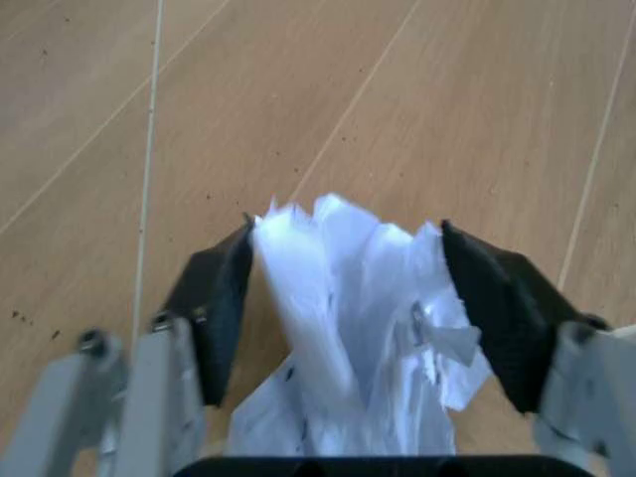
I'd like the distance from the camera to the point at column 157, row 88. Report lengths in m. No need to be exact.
Somewhere near 0.25 m.

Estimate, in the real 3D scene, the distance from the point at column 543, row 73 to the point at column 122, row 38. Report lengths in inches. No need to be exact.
I get 13 in.

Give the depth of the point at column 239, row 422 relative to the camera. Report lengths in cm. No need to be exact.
That's 15 cm.

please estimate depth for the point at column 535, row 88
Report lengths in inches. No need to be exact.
The point at column 535, row 88 sits about 9 in away.

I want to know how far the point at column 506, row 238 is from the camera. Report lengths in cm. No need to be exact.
The depth is 19 cm.

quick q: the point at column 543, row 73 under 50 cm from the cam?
yes

